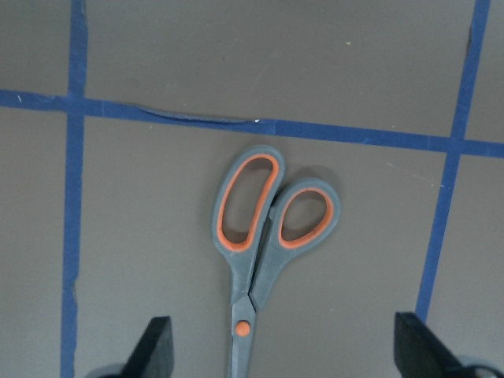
Do you know how far the fingertips are from the scissors at (264, 244)? Reply in plain English.
The scissors at (264, 244) is 75 mm away.
